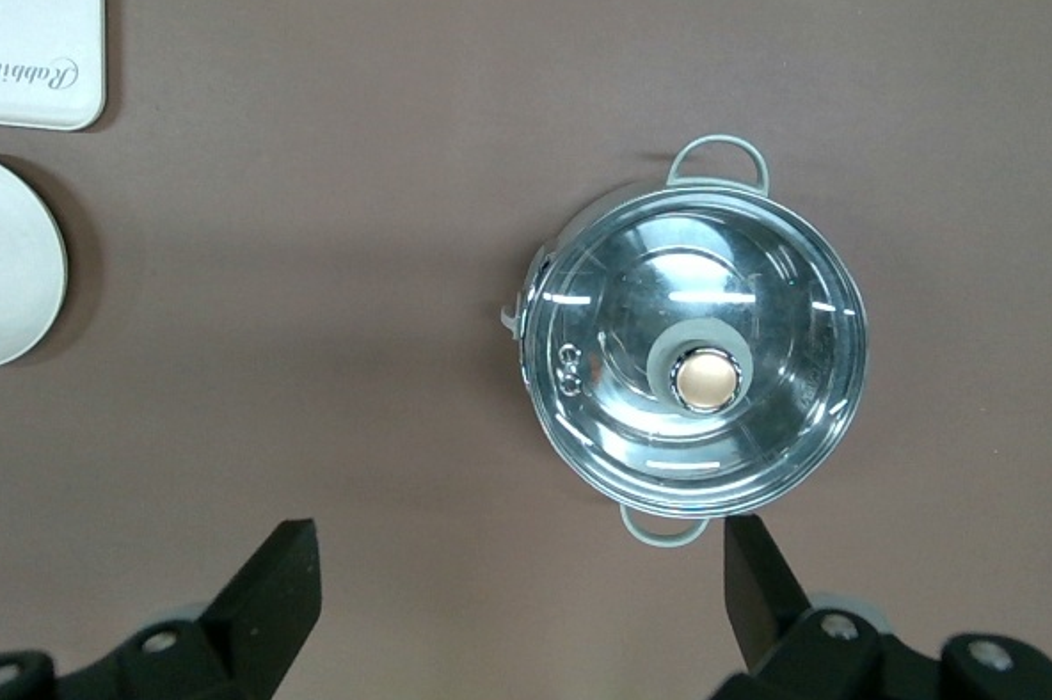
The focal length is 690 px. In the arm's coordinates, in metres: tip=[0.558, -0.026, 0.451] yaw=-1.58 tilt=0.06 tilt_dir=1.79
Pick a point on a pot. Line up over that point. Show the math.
Pot: at (688, 324)
Where the gripper would land: (575, 294)
Offset right in the image: about 0.076 m
Offset up in the image: about -0.009 m
Image right, in the arm's axes = (cos(yaw), sin(yaw)) = (cos(-1.58), sin(-1.58)) = (-0.009, -1.000)
Image up, in the arm's axes = (-sin(yaw), cos(yaw)) = (1.000, -0.009)
Move = offset right * image right + offset up * image up = 0.076 * (-0.009, -1.000) + (-0.009) * (1.000, -0.009) = (-0.010, -0.076) m
Goal = tip + move = (0.558, -0.026) + (-0.010, -0.076) = (0.548, -0.102) m
Distance to move = sqrt((-0.010)^2 + (-0.076)^2) = 0.077 m
Lined up before moving (within 0.02 m)? 0.077 >= 0.02, so no
